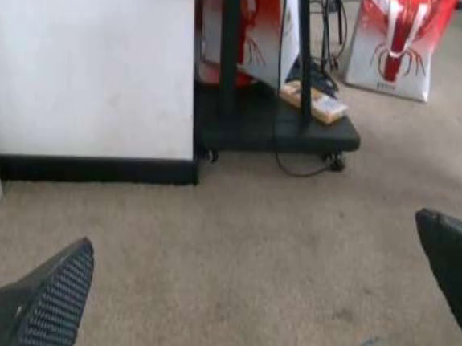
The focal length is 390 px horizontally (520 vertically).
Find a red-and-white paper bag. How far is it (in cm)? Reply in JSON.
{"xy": [405, 12], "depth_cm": 127.3}
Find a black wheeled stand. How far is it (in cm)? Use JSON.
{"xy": [236, 119], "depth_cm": 99.1}
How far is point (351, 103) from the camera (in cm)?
131.9
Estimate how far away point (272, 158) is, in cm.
102.2
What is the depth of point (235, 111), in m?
1.016
